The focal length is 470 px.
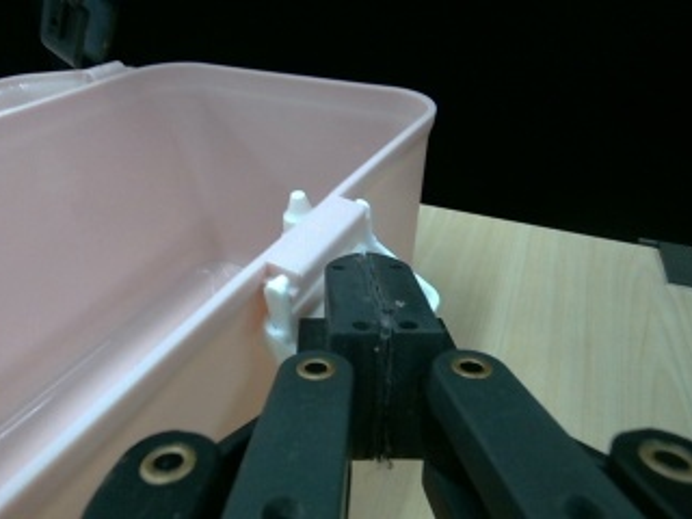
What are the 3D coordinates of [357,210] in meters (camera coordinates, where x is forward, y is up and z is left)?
(0.100, 0.010, -0.002)

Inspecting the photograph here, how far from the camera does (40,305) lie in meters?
0.214

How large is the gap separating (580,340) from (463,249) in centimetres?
9.5

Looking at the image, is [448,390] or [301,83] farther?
[301,83]

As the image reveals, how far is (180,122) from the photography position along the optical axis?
9.89 inches

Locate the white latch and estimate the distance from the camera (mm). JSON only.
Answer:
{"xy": [305, 277], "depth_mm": 85}

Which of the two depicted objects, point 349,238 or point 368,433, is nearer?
point 368,433

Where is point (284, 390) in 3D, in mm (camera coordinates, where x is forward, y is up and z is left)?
(63, -18, 8)

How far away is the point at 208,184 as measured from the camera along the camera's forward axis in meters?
0.274

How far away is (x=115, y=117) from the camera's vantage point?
0.740ft

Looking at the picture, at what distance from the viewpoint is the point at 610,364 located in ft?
0.801

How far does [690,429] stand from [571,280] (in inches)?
4.15

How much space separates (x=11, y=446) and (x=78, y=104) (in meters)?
0.155

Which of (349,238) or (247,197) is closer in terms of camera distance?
(349,238)

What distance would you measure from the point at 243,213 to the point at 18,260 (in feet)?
0.384

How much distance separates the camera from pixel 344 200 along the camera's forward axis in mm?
104

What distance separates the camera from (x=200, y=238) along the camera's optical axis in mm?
294

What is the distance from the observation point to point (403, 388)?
0.076 meters
